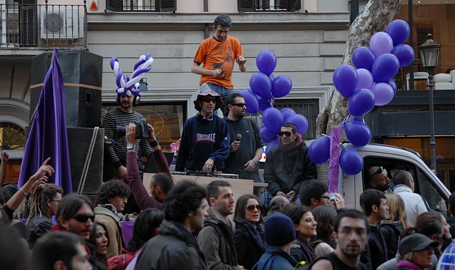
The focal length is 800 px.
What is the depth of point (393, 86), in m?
10.891
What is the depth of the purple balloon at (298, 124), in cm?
1060.9
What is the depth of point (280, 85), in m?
11.195
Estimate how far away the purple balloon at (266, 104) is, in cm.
1129.7
